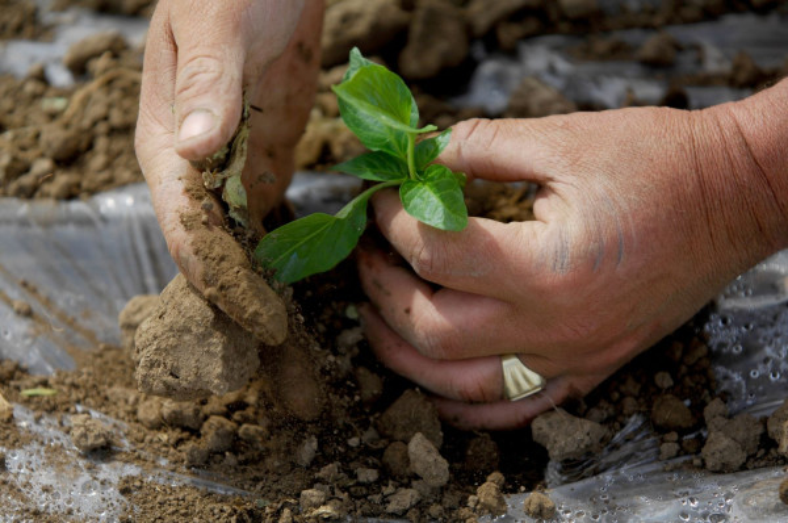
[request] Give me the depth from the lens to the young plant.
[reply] 19.7 in
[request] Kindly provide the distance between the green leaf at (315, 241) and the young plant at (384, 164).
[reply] 1.8 in
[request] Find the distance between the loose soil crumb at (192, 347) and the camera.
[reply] 18.3 in
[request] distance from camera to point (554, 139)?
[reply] 20.3 in
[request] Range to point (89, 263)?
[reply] 23.1 in
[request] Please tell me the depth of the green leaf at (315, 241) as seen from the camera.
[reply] 19.1 in
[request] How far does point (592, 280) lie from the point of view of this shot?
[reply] 19.7 in
